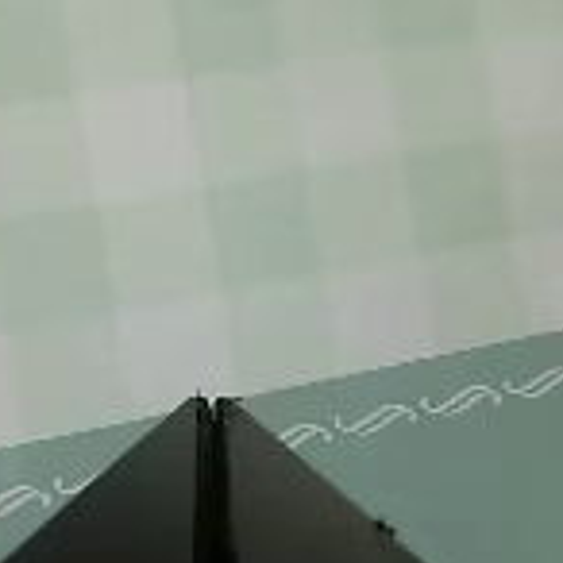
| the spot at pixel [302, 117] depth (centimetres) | 34 |
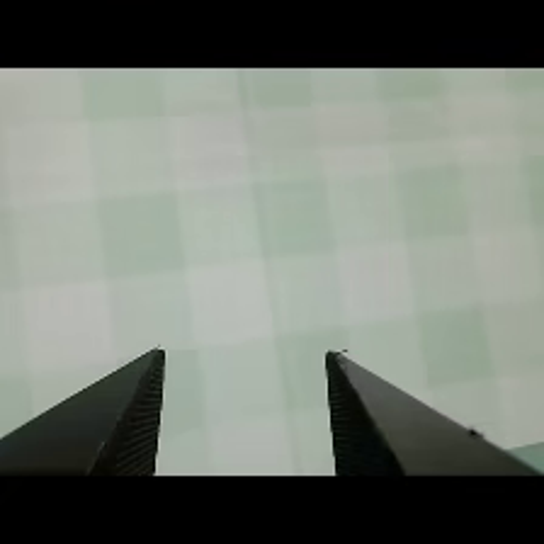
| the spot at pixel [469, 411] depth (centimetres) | 31 |
